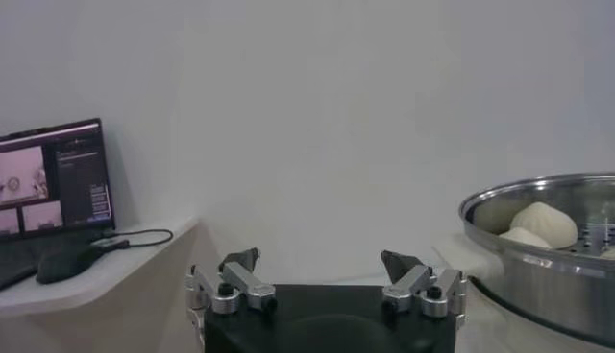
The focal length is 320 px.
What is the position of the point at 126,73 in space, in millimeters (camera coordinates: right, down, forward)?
(-415, -237, 712)

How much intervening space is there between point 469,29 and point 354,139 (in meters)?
0.316

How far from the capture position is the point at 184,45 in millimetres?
689

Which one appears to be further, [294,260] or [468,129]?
[294,260]

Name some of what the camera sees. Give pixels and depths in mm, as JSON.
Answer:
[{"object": "steamer", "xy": [548, 249], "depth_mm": 264}]

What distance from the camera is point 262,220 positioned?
2.399ft

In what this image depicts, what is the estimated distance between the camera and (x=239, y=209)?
0.733 m

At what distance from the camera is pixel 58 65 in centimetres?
72.7

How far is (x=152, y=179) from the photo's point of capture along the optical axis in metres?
0.743

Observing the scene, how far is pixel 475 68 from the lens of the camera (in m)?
0.639

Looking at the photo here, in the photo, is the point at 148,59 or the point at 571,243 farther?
the point at 148,59

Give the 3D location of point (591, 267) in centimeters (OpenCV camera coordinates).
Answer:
(21.7, 6.9, 24.1)

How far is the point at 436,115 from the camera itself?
0.660m

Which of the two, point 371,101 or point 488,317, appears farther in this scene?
point 371,101

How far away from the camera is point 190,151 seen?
0.723 m

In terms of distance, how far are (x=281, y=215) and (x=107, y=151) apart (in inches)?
17.38

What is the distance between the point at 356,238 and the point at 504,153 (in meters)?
0.361

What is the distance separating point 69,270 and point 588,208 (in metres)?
0.752
